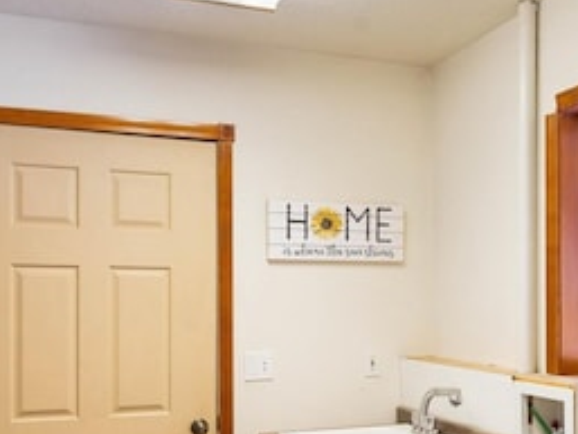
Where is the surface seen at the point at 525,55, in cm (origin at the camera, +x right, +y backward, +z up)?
(81, -261, 55)

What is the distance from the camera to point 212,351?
2.97m

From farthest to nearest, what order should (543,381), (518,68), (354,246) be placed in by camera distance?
(354,246), (518,68), (543,381)

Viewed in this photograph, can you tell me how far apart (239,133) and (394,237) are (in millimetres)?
773

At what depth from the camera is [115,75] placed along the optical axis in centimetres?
300

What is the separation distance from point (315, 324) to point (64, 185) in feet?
3.58

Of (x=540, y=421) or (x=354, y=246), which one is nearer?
(x=540, y=421)

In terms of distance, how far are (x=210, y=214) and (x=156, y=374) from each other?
65cm

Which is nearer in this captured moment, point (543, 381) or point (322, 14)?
point (543, 381)

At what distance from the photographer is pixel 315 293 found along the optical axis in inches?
123

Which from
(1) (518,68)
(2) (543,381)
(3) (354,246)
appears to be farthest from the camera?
(3) (354,246)

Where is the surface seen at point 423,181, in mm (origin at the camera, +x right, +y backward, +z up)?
(595, -3308, 151)

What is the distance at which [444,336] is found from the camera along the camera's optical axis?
3157mm

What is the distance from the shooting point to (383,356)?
10.4 ft

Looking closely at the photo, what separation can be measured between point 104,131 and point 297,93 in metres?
0.78

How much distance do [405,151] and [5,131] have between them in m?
1.56

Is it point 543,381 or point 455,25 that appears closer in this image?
point 543,381

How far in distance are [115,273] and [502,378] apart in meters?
1.47

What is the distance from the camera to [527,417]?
7.58 feet

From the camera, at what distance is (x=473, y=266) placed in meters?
2.95

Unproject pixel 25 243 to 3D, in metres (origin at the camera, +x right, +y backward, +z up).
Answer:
(-0.93, -2.84, -0.11)

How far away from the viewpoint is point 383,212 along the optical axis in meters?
3.23

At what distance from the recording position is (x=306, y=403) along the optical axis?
3.04m
